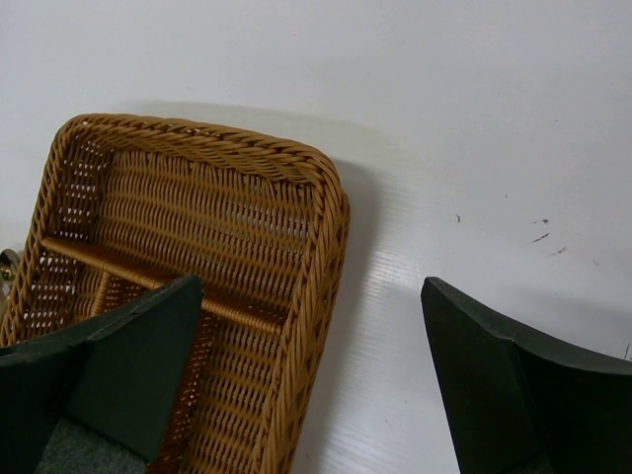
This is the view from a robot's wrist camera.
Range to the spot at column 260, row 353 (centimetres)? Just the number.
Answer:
32
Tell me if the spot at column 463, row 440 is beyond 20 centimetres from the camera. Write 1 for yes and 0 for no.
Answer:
0
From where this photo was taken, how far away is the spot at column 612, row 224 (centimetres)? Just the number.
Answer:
25
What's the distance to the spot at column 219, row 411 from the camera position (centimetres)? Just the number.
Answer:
33
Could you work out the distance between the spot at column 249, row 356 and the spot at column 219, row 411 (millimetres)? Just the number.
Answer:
54
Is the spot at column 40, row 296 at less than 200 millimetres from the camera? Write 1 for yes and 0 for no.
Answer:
0
